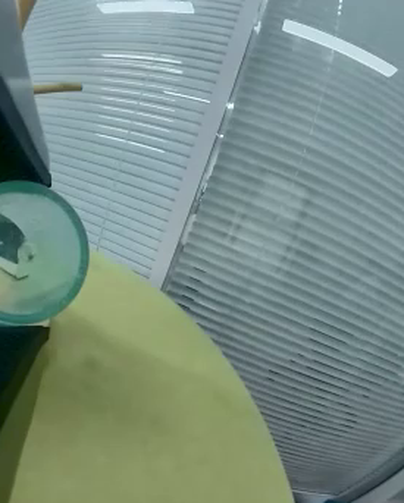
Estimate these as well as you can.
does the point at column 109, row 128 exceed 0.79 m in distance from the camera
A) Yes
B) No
B
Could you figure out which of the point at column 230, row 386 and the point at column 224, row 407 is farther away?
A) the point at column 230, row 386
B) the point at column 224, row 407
A
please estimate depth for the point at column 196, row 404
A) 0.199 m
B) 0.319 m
A
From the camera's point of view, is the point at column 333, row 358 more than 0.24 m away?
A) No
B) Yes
B
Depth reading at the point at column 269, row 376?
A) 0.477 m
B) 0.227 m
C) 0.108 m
A
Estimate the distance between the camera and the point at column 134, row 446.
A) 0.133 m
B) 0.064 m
A
